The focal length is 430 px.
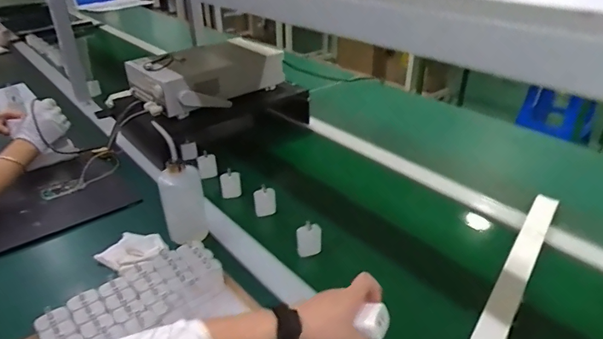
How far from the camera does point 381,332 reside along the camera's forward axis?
50.1 cm

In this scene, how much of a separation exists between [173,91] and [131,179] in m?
0.224

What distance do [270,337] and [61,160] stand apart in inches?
32.20

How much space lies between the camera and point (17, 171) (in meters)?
0.951

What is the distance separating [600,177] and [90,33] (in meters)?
2.212

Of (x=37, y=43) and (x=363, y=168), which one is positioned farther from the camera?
(x=37, y=43)

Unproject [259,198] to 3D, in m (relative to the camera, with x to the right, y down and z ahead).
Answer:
(-0.085, 0.058, 0.869)

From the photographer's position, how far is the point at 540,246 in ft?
2.469

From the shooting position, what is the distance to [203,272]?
0.646 meters

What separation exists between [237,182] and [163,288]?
0.356 meters

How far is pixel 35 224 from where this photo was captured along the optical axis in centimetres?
84.0

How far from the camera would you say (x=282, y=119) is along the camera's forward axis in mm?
1187

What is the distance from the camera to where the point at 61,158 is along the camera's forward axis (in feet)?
3.401

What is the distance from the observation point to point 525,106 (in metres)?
2.596

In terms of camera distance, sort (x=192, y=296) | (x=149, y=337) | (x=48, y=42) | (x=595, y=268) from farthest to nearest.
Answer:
(x=48, y=42)
(x=595, y=268)
(x=192, y=296)
(x=149, y=337)

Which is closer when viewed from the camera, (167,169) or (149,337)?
(149,337)

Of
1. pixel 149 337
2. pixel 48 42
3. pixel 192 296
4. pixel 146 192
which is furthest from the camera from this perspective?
pixel 48 42

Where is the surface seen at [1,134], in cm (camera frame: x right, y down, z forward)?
(-71.3, -8.4, 102.5)

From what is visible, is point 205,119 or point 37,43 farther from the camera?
point 37,43

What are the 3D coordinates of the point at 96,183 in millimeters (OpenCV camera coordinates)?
(-447, 32, 941)

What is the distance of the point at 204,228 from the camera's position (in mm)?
855

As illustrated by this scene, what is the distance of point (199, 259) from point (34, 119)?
62.1cm

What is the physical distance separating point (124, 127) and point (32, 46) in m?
1.379
